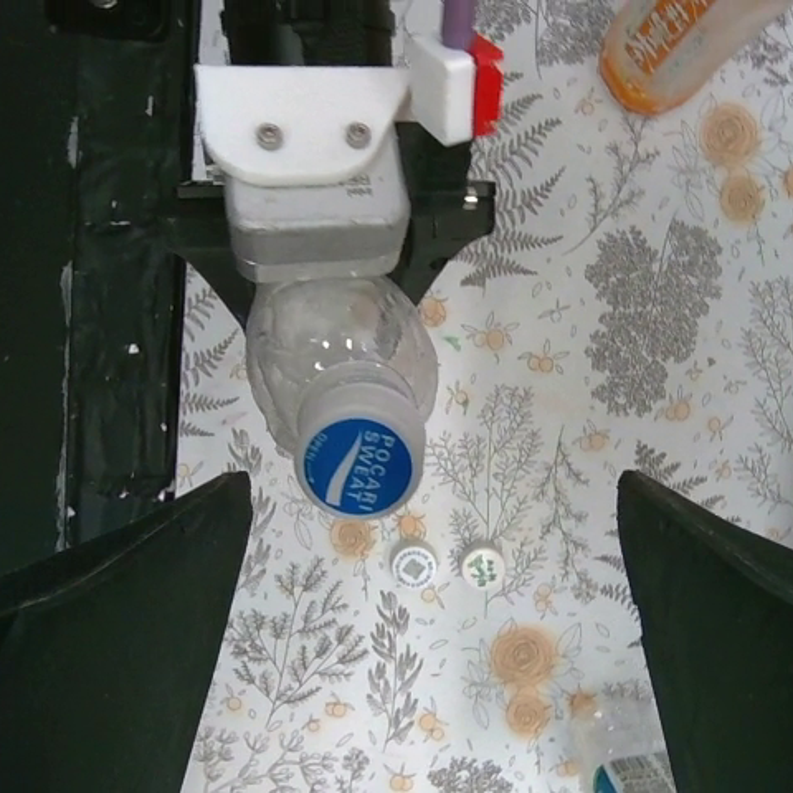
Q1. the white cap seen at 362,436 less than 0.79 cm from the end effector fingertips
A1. no

